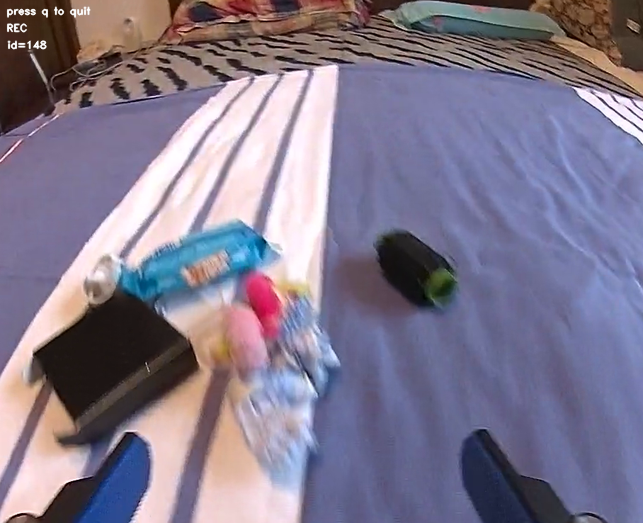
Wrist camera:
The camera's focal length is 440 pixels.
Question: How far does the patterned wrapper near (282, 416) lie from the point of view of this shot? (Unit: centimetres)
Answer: Roughly 17.0 centimeters.

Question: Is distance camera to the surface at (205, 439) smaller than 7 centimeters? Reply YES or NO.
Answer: NO

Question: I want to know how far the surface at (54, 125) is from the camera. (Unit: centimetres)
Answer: It's roughly 70.9 centimeters from the lens.

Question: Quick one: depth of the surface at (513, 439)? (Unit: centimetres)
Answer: 16.0 centimeters, roughly.

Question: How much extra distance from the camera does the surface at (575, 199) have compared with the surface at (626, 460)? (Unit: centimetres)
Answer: The surface at (575, 199) sits 20.1 centimeters further back.

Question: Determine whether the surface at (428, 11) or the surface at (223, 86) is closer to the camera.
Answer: That's the surface at (223, 86).

